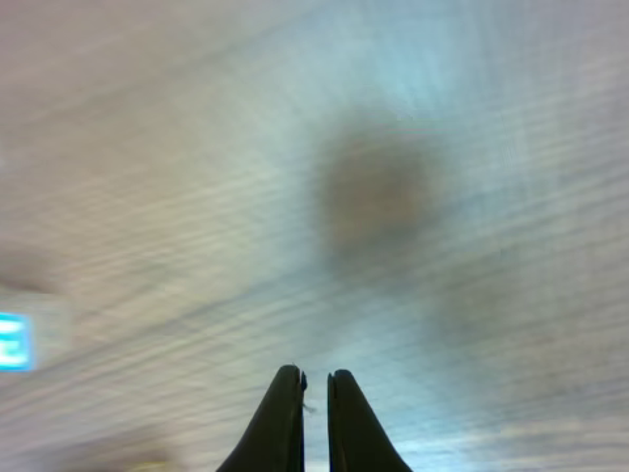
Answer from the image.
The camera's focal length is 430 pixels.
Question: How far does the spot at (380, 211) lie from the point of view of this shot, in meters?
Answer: about 0.198 meters

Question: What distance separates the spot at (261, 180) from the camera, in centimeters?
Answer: about 20.5 centimeters

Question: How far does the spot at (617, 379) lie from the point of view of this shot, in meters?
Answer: about 0.192 meters

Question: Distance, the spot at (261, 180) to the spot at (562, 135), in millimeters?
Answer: about 136 millimeters

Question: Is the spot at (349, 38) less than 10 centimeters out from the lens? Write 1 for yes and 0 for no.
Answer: 0

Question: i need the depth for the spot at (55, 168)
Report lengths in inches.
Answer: about 8.8 inches

